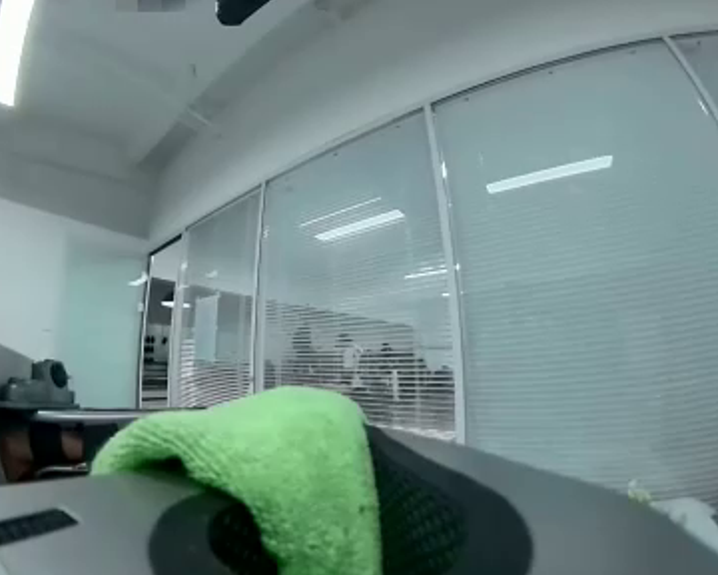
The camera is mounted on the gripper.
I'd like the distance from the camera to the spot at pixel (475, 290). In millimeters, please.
Roughly 1005 mm.
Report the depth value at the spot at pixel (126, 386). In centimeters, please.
Approximately 249 cm.
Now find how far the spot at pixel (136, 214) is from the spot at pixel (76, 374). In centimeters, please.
~174 cm
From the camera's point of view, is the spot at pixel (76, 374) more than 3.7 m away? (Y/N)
N
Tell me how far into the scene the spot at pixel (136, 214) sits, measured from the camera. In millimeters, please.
That's 2742 mm.
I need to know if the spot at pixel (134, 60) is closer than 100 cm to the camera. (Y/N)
N
